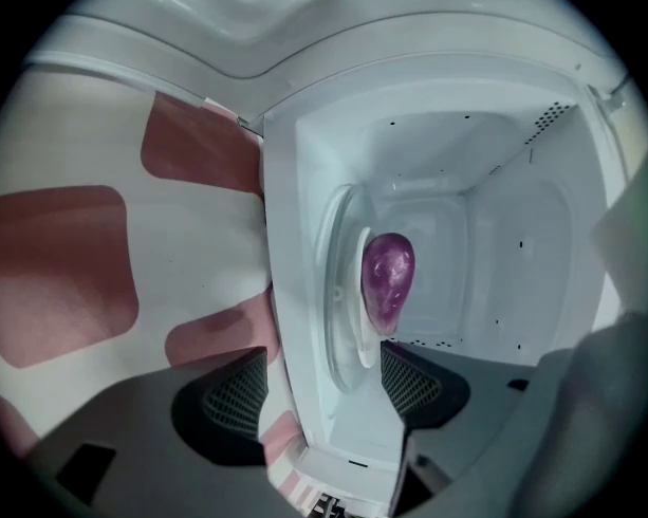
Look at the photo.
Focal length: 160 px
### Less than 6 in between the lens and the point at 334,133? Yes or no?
Yes

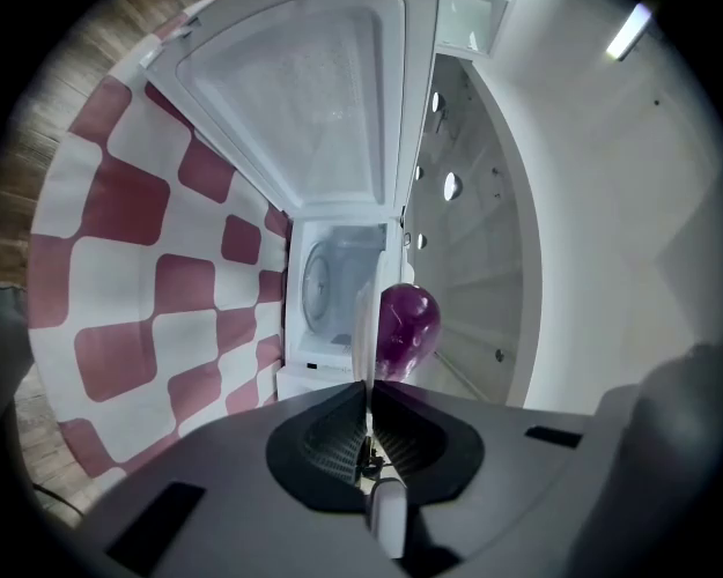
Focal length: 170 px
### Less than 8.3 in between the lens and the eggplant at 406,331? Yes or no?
Yes

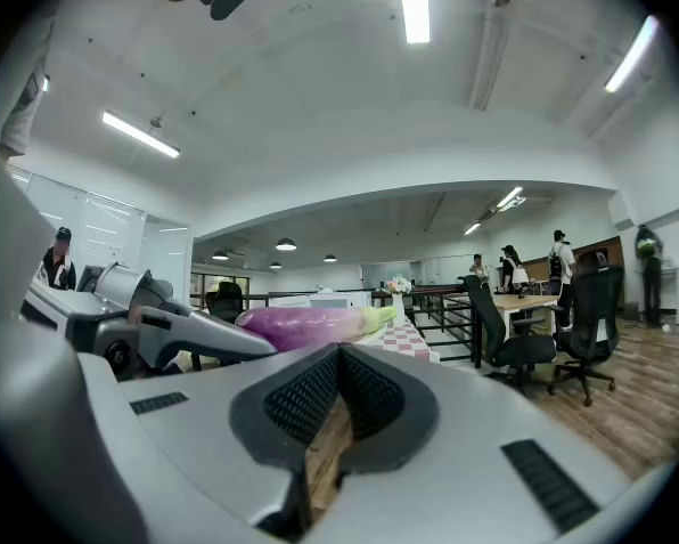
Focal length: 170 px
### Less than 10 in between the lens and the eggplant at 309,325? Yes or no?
Yes

